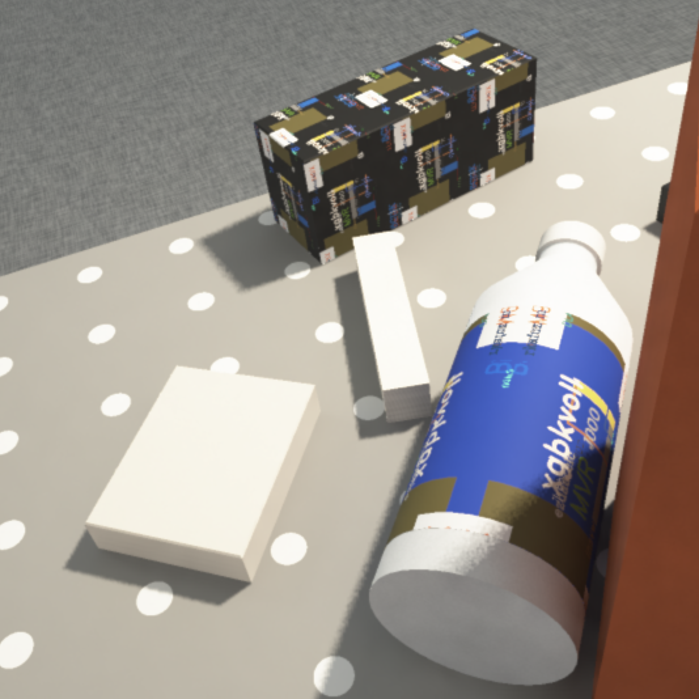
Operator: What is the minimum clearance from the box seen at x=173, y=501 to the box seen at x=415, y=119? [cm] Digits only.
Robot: 10.3
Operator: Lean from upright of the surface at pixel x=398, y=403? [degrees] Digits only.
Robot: 0
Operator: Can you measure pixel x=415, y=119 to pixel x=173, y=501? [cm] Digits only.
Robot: 23.7
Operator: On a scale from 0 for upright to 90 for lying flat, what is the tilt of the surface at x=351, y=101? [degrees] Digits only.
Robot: 90
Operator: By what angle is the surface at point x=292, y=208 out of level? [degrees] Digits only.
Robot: 90
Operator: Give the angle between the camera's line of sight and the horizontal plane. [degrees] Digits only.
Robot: 44
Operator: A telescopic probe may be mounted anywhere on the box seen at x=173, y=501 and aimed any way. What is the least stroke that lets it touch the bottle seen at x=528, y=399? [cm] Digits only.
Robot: 5.7
